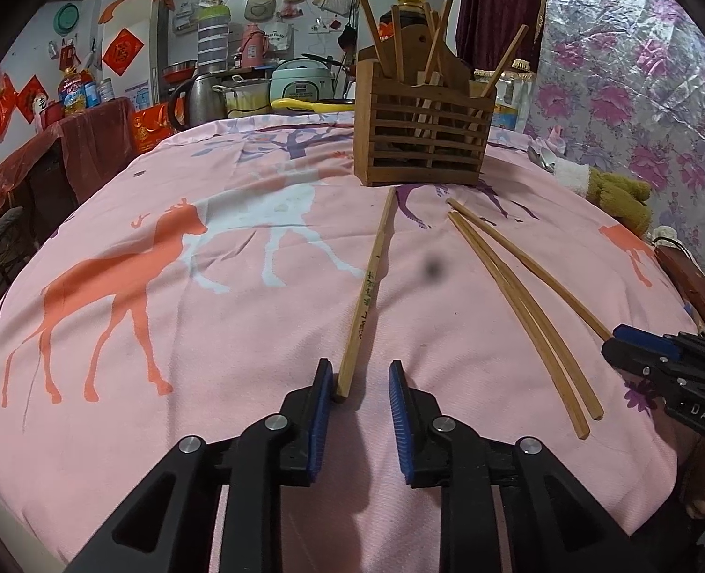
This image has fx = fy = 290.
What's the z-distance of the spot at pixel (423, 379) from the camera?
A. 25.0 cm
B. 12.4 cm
B
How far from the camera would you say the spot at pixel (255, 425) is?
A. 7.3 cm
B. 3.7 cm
A
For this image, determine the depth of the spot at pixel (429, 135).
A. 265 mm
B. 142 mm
A
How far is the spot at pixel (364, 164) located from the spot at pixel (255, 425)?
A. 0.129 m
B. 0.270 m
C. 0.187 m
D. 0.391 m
B
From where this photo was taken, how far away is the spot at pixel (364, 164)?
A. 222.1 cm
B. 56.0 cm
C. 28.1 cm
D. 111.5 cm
C
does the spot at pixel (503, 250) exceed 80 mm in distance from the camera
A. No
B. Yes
B
